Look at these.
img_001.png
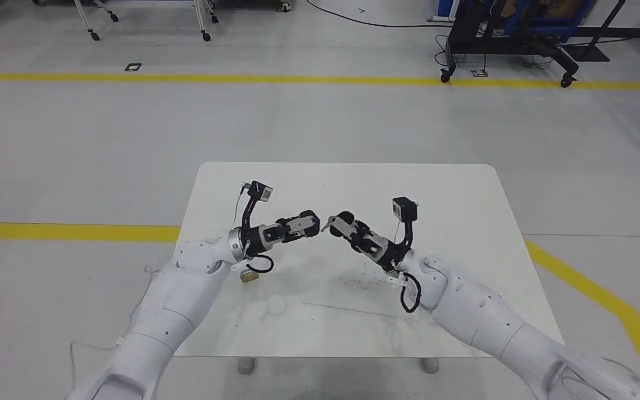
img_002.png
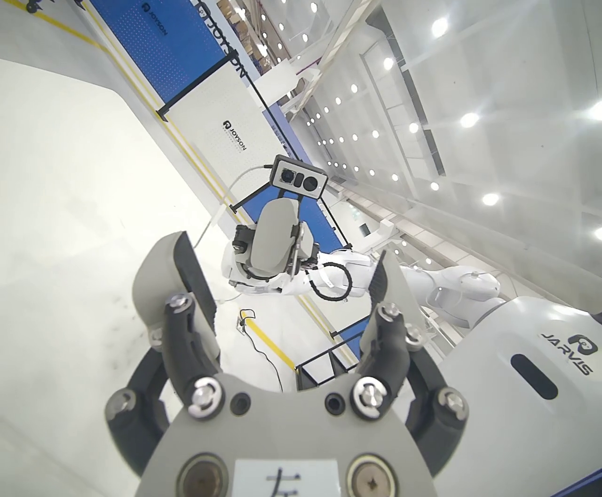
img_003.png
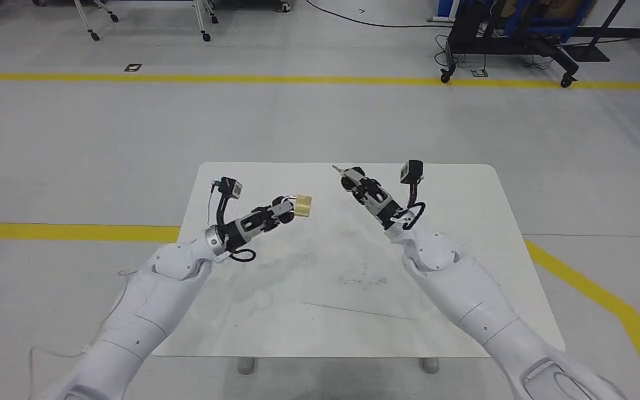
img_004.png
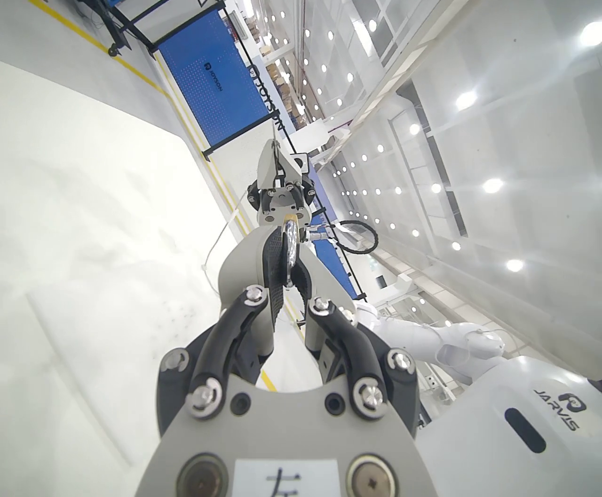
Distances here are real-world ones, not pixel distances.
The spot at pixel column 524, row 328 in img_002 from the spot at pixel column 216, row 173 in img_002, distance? approx. 3.25 metres
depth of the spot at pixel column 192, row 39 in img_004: approx. 2.68 metres
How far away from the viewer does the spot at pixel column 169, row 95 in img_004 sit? approx. 2.78 metres
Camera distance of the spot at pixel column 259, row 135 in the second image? approx. 2.85 metres
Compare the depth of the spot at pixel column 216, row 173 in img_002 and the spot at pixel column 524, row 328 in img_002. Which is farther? the spot at pixel column 216, row 173 in img_002
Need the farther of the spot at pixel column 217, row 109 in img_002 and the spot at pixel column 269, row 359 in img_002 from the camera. the spot at pixel column 217, row 109 in img_002
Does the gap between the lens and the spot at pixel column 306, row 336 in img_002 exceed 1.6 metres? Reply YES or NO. YES
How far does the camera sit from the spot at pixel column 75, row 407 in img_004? approx. 0.18 metres
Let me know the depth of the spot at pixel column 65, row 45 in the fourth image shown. approx. 1.30 metres
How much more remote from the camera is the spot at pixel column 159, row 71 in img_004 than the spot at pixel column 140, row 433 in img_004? approx. 2.54 metres
